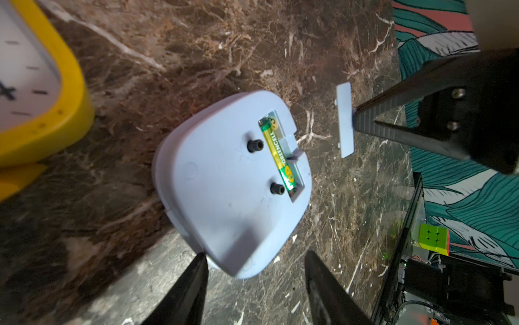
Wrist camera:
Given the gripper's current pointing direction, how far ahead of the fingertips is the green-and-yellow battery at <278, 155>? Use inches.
About 2 in

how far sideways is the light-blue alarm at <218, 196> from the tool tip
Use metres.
0.02 m left

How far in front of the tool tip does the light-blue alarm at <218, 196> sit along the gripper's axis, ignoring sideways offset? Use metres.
About 0.01 m

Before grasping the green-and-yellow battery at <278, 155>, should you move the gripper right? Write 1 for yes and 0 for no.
1

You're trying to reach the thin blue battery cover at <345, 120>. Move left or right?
Right

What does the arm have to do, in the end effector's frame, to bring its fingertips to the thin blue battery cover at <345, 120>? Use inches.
3 in right, 2 in up, 3 in forward

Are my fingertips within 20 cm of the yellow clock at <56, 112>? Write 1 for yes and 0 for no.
1

